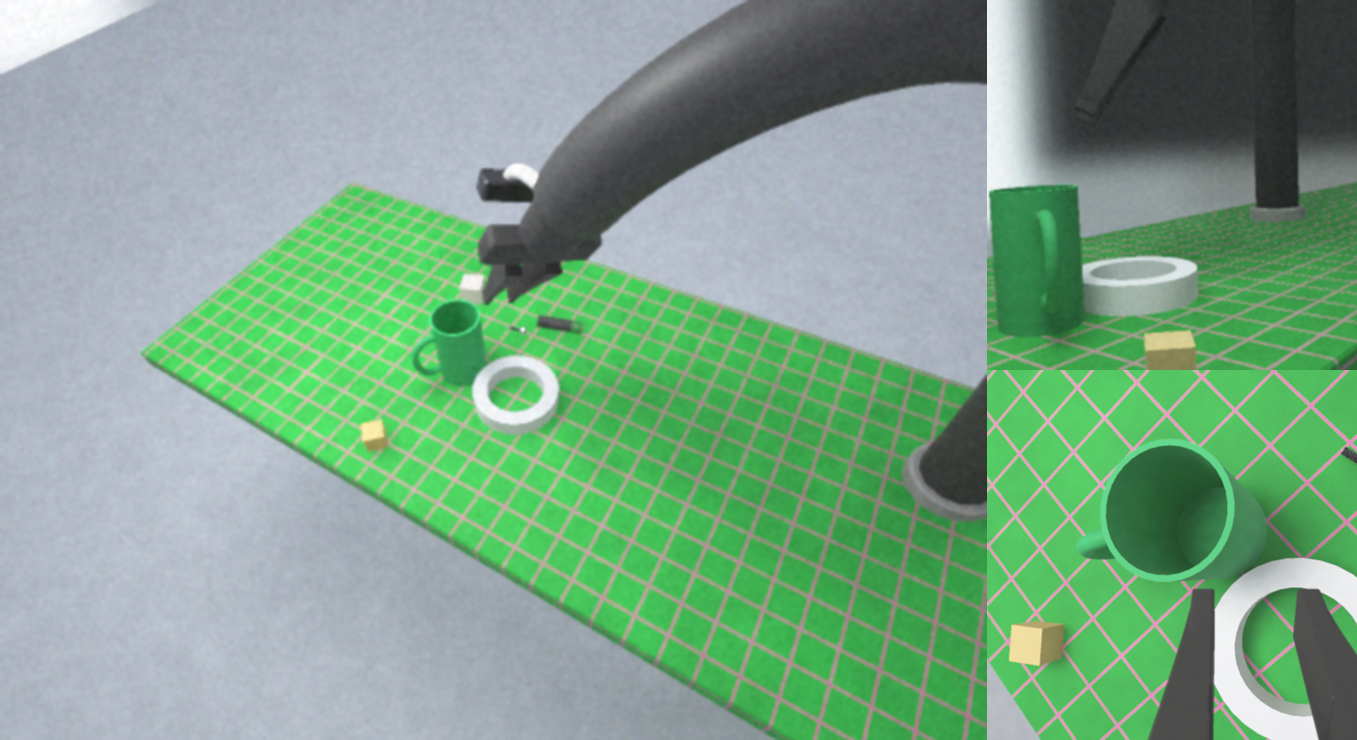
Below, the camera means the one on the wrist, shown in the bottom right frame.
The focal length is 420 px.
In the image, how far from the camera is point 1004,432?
356 mm

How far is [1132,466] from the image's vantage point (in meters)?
0.204

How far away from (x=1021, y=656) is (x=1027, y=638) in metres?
0.014

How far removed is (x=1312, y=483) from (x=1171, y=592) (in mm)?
122

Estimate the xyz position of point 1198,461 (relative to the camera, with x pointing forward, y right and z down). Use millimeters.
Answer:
(214, 14, -48)

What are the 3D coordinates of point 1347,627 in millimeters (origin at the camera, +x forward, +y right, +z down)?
(256, 110, 46)

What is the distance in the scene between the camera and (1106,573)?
31.7cm

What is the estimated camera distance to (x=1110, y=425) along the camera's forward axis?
321 mm

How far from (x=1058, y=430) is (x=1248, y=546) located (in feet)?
0.640

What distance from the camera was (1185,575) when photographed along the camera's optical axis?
186 millimetres

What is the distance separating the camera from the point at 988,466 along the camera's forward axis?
0.360m

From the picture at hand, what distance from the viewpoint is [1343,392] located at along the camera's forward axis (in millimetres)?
262

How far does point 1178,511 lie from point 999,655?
19.2 centimetres

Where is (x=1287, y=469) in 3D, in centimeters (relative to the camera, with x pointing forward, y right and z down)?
(27.2, 7.7, -5.7)

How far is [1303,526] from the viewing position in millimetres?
268

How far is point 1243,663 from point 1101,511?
5.50 inches

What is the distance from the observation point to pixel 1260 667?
27.4cm
